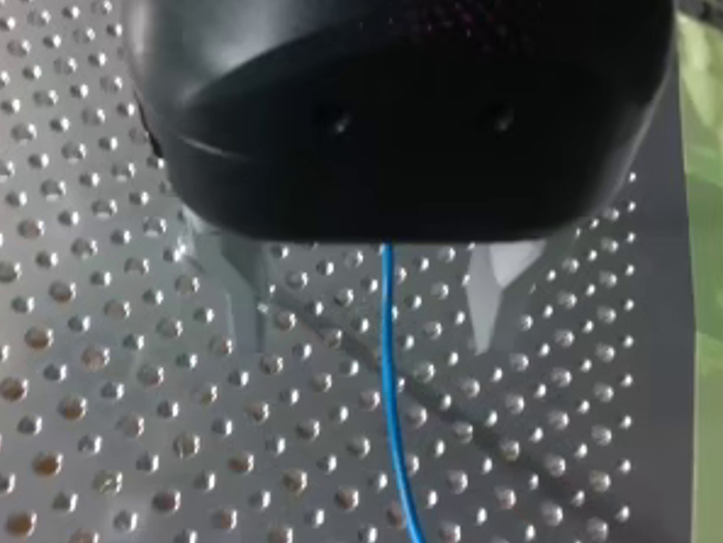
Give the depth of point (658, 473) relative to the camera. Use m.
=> about 0.311m
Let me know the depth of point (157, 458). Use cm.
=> about 24.5cm
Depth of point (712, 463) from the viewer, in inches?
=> about 12.7in
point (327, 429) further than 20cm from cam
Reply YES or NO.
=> YES
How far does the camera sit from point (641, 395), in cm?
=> about 32.8cm
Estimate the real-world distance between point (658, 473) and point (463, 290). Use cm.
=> about 10.9cm
